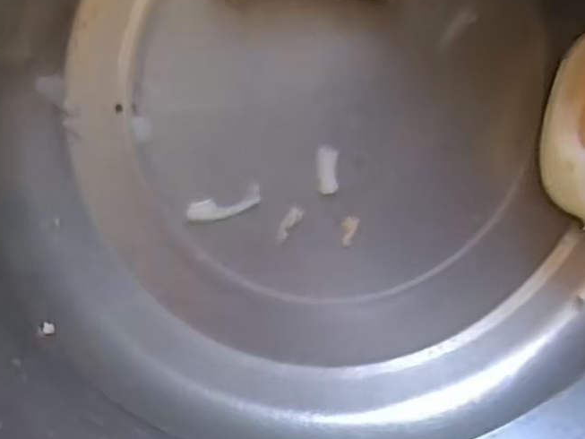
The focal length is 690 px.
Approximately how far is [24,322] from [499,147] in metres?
0.242

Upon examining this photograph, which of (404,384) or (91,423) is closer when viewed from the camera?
(91,423)

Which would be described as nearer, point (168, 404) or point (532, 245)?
point (168, 404)

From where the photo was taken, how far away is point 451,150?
360 mm

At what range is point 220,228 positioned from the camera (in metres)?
0.338

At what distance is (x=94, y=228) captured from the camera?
1.056ft

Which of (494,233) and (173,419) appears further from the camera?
(494,233)

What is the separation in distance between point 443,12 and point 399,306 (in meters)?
0.141

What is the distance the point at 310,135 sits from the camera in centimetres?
34.3

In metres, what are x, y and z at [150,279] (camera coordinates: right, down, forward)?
(-0.070, 0.029, 0.330)

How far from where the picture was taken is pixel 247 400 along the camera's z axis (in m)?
0.342

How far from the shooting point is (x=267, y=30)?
13.05 inches

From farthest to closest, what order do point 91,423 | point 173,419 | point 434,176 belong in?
1. point 434,176
2. point 173,419
3. point 91,423

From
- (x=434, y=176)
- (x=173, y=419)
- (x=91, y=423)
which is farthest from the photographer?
(x=434, y=176)

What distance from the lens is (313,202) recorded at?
1.135 ft

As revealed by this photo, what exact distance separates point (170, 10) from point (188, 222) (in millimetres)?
99

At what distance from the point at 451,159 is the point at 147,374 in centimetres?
18.1

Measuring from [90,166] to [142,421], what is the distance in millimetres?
125

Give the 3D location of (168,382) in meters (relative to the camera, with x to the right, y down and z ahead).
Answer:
(-0.061, 0.080, 0.329)

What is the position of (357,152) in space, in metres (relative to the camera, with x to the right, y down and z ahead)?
(0.029, -0.031, 0.350)

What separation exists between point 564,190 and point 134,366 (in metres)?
0.213

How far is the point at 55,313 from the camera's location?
310 mm

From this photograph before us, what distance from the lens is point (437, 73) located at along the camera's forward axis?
351 millimetres
